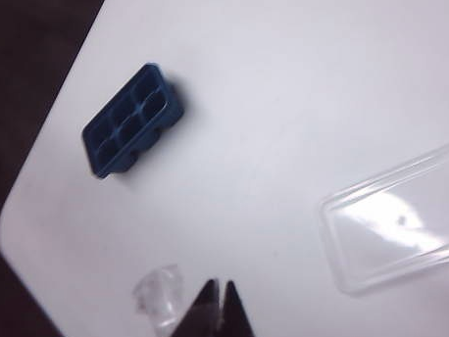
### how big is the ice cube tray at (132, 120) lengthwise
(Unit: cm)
11.8 cm

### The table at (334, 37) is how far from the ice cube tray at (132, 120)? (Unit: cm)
21.2 cm

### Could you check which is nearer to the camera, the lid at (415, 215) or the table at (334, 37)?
the lid

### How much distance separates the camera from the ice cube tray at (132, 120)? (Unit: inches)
17.3 in

